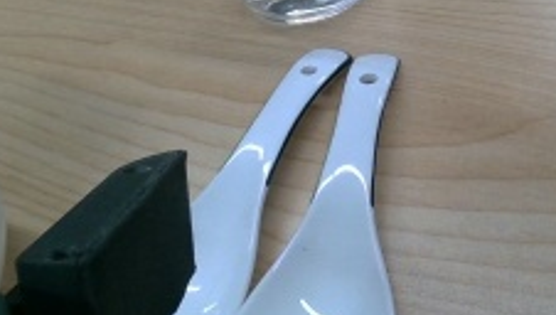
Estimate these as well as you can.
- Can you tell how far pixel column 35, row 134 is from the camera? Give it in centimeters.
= 23.2
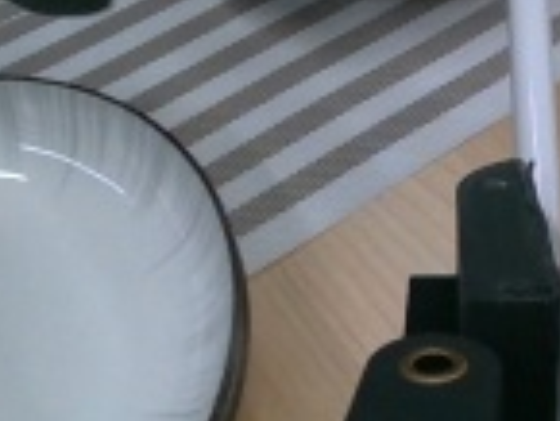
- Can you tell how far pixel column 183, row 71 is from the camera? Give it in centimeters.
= 33.2
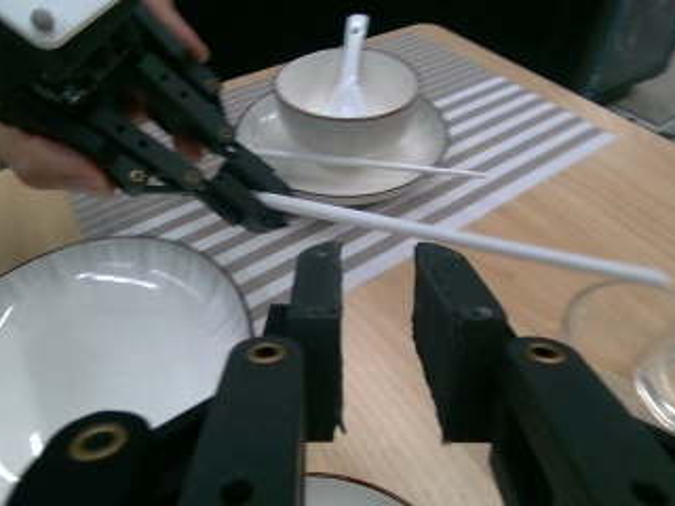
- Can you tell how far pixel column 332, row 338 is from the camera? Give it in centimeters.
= 7.4
